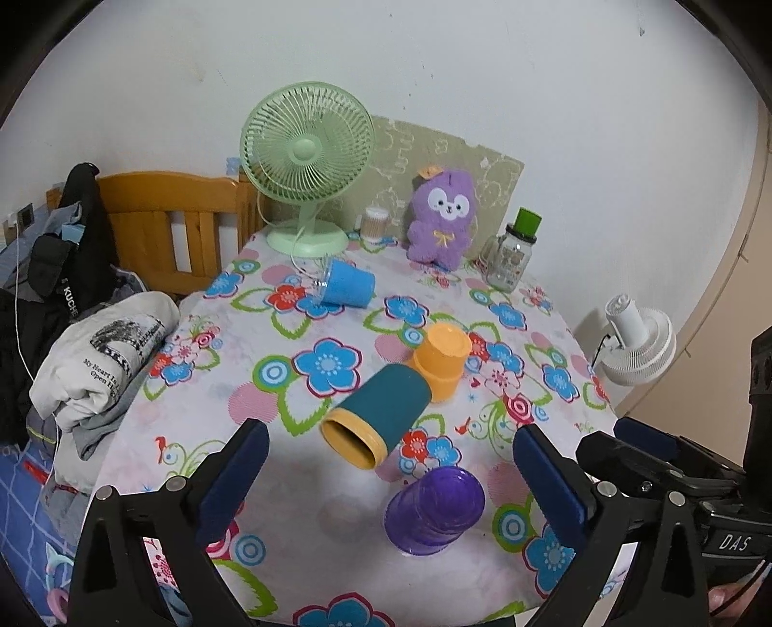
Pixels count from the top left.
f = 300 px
Prompt: To move the white fan near column 636, row 345 toward the middle of the image, do I slide it left or right?
Response: left

Prompt: If a grayscale depth render shows close things white and distant things black, which would be whiter, the green desk fan near column 306, row 159 or the white fan near column 636, row 345?
Response: the green desk fan

Prompt: Taking max over x of the image's centre point and the white fan near column 636, row 345, which would be picked, the object or the centre?
Response: the object

Prompt: Which way would a fan aimed from the blue cup near column 348, row 284 at the green cap near column 527, row 222 push the air, right or left as seen by the camera?
Response: right

Prompt: Cropping slivers off the image's lower edge, which object is lost sooner, the teal cup near column 380, row 410 or the green desk fan near column 306, row 159?
Response: the teal cup

Prompt: With scissors working up from the picture's bottom, which of the green cap near column 527, row 222 or the teal cup near column 380, row 410 do they reach first?
Response: the teal cup

